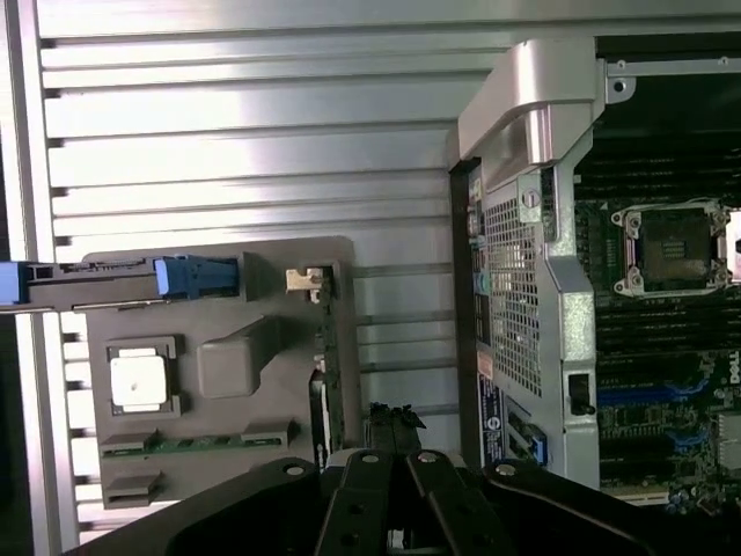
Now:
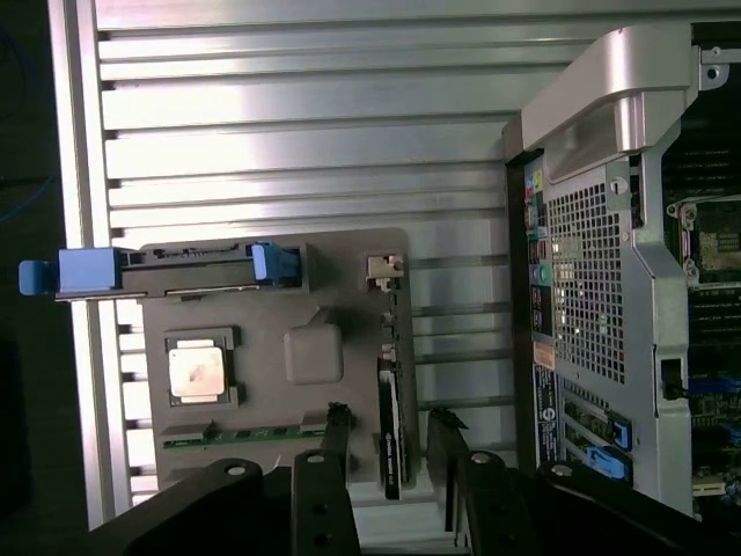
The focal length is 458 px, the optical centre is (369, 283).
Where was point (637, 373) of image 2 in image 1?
[549, 387]
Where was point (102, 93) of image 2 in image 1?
[45, 101]
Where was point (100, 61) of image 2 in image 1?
[43, 69]
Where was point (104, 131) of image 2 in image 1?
[48, 139]
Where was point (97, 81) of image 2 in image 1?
[40, 89]
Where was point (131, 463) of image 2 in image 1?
[76, 472]
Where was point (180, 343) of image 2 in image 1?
[121, 352]
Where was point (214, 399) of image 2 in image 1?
[157, 408]
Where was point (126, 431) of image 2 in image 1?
[71, 440]
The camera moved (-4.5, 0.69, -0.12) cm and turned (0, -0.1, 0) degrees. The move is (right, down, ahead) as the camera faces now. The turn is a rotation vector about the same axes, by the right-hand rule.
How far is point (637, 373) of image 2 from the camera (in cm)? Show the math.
Match in image 1: (549, 387)
Lens distortion: small
Without the rotation = (549, 387) rotated by (0, 0.1, 0) degrees = (550, 387)
Parallax in x = 550 - 637 = -87 px
Pixels from centre = 550 - 369 = 181 px
Depth = (focal length * move right - pixels from centre * move ahead) / parallax = (458 * (-4.5) - 181 * (-0.12)) / (-87) = (-2061 - (-21.72)) / (-87) = -2039.28 / (-87) = 23.4 cm
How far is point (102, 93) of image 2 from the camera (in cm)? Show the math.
Match in image 1: (45, 101)
Lens distortion: small
Without the rotation = (45, 101) rotated by (0, 0.1, 0) degrees = (46, 101)
Parallax in x = 46 - 102 = -56 px
Pixels from centre = 46 - 369 = -323 px
Depth = (focal length * move right - pixels from centre * move ahead) / parallax = (458 * (-4.5) - (-323) * (-0.12)) / (-56) = (-2061 - 38.76) / (-56) = -2099.76 / (-56) = 37.5 cm
